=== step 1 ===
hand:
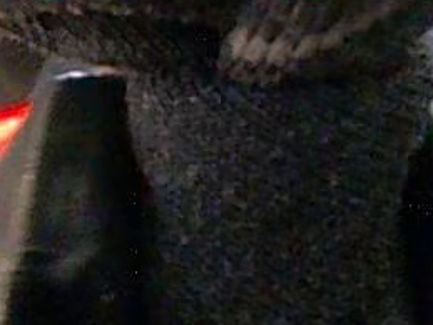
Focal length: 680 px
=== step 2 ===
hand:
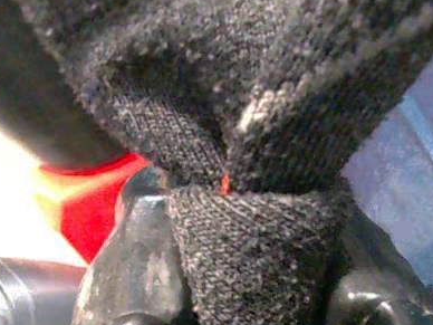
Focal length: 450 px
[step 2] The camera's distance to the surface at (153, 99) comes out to 6cm.
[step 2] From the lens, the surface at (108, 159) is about 43cm away.
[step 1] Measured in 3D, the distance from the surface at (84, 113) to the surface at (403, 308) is 4cm.
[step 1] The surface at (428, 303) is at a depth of 7cm.
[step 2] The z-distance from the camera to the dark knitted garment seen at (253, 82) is 5cm.
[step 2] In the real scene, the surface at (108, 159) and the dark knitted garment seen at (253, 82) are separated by 39cm, point to point.
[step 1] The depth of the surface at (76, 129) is 7cm.
